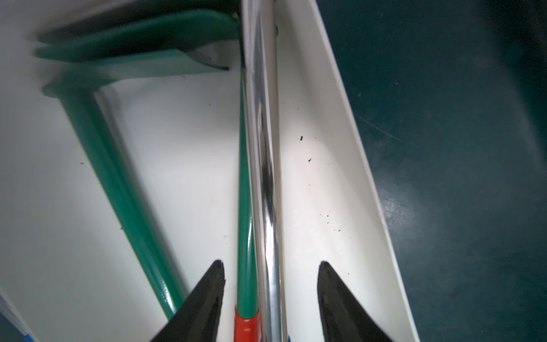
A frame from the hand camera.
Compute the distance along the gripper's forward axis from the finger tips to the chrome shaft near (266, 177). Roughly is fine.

The chrome shaft near (266, 177): 0.04 m.

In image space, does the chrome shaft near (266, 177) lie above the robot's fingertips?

Yes.

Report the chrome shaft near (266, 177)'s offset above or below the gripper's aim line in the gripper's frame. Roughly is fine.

Move 0.03 m up.

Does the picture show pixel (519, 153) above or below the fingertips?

In the picture, pixel (519, 153) is above the fingertips.

